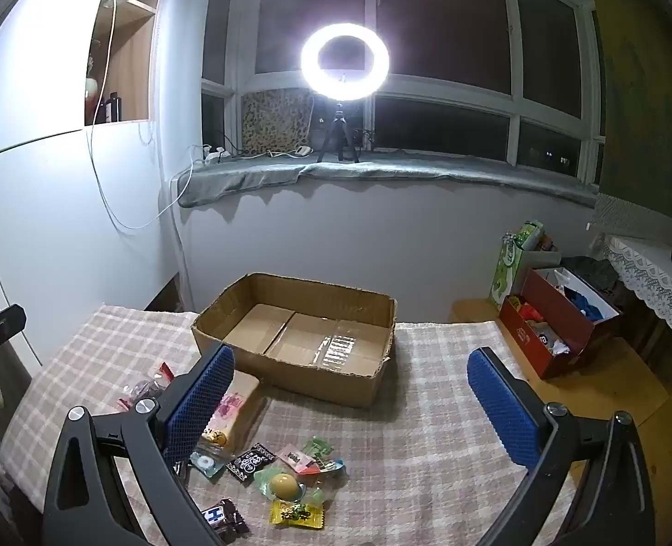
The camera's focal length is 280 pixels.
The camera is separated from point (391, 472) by 0.233m.
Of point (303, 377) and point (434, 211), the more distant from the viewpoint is point (434, 211).
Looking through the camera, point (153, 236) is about 0.728m away.
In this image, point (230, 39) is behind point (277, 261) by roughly 0.180m.
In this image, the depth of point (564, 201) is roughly 0.739m.
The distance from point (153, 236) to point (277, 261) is 0.410m.
